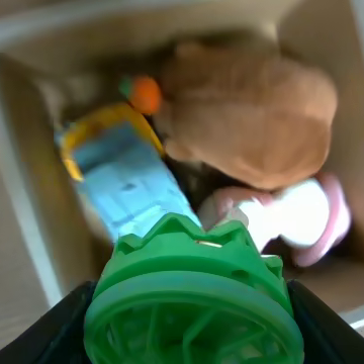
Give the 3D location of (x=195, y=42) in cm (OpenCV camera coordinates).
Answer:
(0.9, -8.9, 20.9)

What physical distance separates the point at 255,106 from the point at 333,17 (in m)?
0.070

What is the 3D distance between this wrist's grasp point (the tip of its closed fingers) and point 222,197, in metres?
0.125

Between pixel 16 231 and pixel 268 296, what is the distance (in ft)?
0.733

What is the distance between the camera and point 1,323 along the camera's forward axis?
0.815ft

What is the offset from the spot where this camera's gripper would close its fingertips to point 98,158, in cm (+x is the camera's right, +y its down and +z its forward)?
(-4.5, -4.7, 8.1)

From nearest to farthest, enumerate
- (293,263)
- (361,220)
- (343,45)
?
1. (343,45)
2. (361,220)
3. (293,263)

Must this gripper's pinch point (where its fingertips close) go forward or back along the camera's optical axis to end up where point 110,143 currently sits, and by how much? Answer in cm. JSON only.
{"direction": "forward", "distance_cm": 8.5}

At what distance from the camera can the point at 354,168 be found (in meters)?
0.204

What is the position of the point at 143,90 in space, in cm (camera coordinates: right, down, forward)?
(-2.3, -5.5, 19.7)

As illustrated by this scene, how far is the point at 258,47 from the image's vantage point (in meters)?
0.249

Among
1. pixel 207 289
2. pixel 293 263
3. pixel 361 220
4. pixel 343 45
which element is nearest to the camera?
pixel 207 289

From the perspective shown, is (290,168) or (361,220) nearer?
(290,168)

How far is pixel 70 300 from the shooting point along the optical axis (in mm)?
79

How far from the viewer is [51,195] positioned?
183 millimetres

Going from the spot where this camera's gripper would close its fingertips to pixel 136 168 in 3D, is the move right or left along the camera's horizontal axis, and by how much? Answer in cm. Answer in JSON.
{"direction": "left", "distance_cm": 2.5}

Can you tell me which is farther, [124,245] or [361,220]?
[361,220]

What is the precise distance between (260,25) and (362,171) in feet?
0.404

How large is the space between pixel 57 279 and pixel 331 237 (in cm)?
16.8

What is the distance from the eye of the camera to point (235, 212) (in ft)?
0.676

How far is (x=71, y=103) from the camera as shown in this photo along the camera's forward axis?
0.240 metres

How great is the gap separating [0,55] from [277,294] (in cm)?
15.8

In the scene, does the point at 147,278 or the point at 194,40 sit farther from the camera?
the point at 194,40

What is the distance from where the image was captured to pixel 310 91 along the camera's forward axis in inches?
6.87

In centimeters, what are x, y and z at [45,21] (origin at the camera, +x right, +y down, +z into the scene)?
(-6.0, -7.1, 14.5)

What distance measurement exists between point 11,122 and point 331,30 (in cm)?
17.6

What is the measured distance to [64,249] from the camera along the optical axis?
177 millimetres
